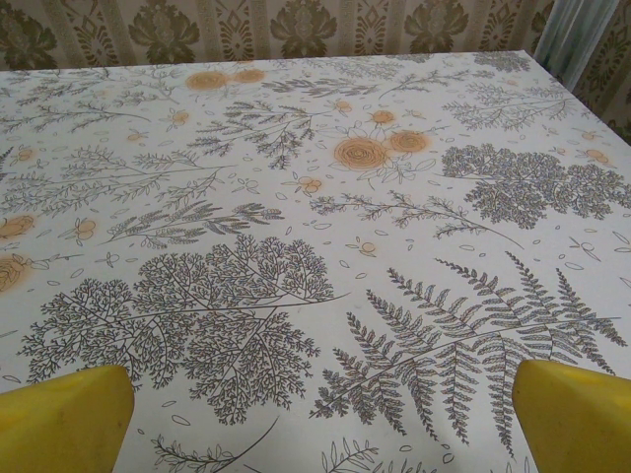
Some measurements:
How much further from the lens than point (240, 449) is point (61, 64)? A rough figure will do. -> 24 cm
Identify the one closer to the camera: point (311, 157) or point (132, 86). -> Point (311, 157)
If I'm looking through this camera, how far away is point (582, 53)? A rough figure will do. -> 41 cm
For this image, determine the depth of point (71, 361). A rough figure will do. -> 18 cm
